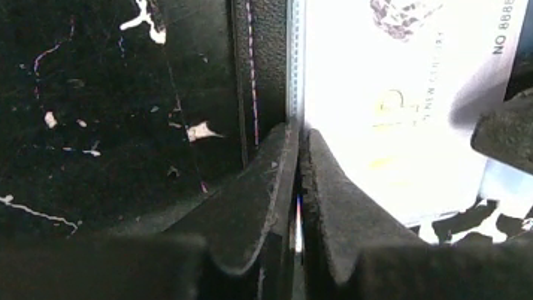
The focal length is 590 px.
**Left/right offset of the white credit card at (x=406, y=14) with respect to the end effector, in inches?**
1.0 in right

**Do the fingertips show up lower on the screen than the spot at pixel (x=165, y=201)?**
no

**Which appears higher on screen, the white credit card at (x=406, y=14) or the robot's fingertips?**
the white credit card at (x=406, y=14)

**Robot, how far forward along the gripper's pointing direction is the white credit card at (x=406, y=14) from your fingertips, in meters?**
about 0.017 m

